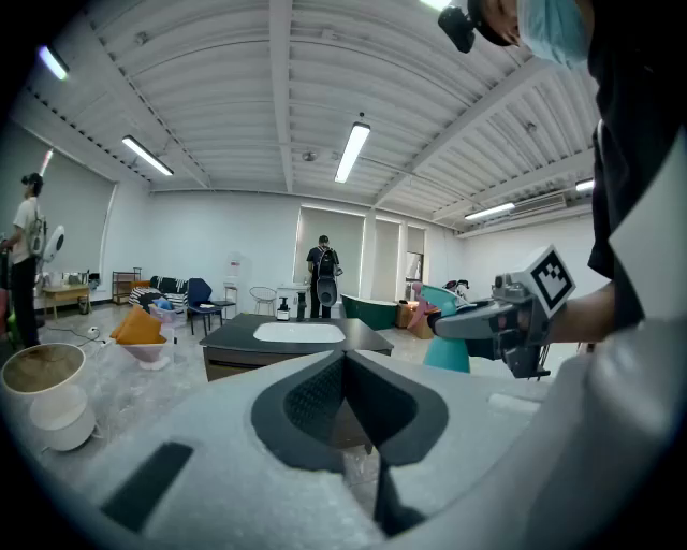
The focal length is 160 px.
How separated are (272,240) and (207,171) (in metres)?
2.070

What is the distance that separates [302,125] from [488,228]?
5.012 m

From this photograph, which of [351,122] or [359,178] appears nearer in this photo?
[351,122]

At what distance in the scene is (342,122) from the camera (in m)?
1.626

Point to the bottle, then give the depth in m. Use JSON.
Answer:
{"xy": [448, 351], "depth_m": 0.186}

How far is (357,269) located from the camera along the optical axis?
398.2 centimetres

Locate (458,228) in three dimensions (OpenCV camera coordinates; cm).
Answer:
(358.5, -140.0, 437.6)

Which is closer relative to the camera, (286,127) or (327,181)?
(286,127)

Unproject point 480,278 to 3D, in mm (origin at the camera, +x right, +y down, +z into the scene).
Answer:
(4119, 179, 4074)

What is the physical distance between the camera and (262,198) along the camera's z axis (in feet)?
10.756

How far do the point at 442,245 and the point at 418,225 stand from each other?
1100mm

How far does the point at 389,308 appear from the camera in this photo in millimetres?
3454

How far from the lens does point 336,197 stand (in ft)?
11.408

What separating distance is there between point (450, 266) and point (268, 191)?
547.3 centimetres

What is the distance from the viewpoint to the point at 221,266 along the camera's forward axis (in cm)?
302.6

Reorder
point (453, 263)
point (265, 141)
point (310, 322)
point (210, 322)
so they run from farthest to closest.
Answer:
point (453, 263) → point (210, 322) → point (265, 141) → point (310, 322)

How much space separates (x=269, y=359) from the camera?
0.567m

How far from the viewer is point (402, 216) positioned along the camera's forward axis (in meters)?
4.223
